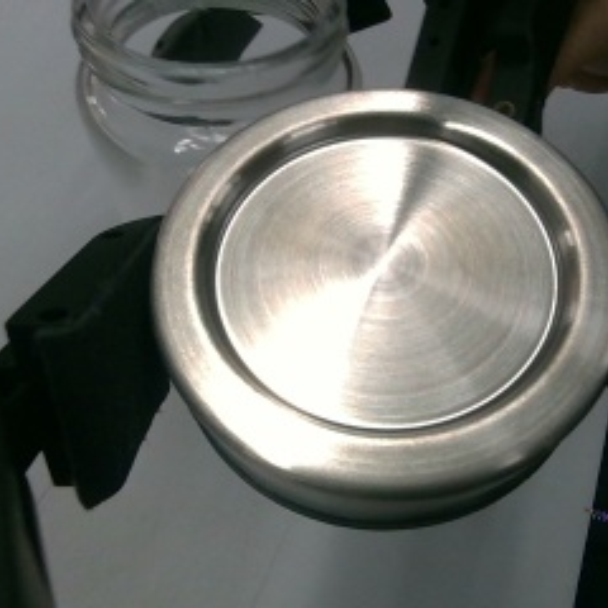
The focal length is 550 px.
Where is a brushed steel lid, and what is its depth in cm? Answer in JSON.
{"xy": [388, 267], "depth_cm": 8.9}
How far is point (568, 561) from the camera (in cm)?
21.1
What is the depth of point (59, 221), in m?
0.277
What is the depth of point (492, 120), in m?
0.096
